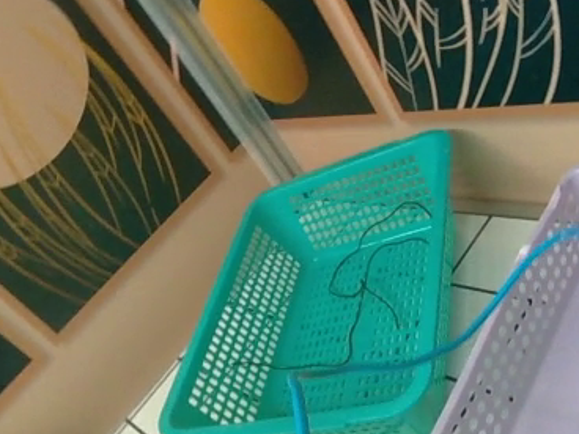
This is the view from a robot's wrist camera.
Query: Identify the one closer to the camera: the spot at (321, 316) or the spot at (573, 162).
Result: The spot at (573, 162).
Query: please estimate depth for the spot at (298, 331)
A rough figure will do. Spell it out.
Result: Six hundred ninety-nine millimetres.
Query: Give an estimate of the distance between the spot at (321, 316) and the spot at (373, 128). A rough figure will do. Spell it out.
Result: Two hundred forty-three millimetres.
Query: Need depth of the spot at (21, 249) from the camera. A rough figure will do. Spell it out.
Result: Seven hundred fifty-five millimetres.
